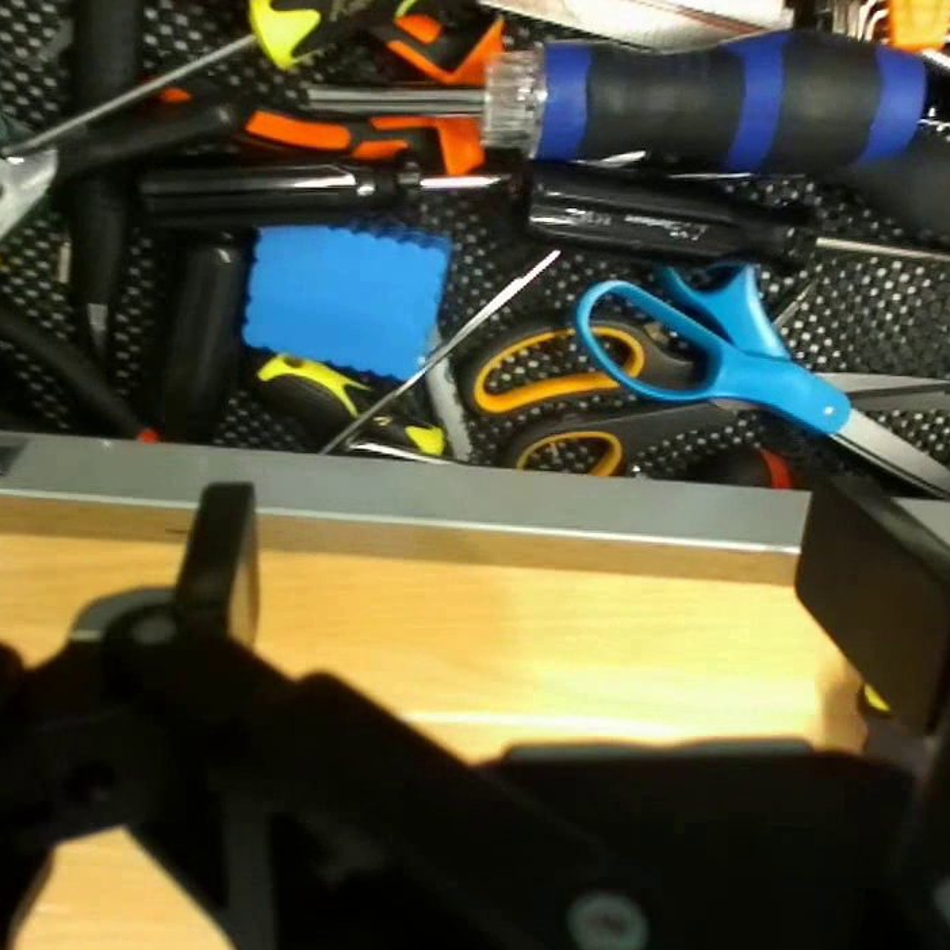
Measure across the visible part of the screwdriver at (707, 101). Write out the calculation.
Physical span ~ 19.4 cm
Edges: (309, 101), (924, 101)
Apparent span = 924 - 309 = 615 px
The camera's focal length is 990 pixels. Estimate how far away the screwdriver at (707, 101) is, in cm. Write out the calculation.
Depth = focal length * physical span / apparent span = 990 * 19.4 / 615 = 31.2 cm
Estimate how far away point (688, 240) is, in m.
0.34
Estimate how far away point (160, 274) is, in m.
0.38
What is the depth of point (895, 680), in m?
0.13
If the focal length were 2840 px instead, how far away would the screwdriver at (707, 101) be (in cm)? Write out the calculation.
Depth = focal length * physical span / apparent span = 2840 * 19.4 / 615 = 89.6 cm
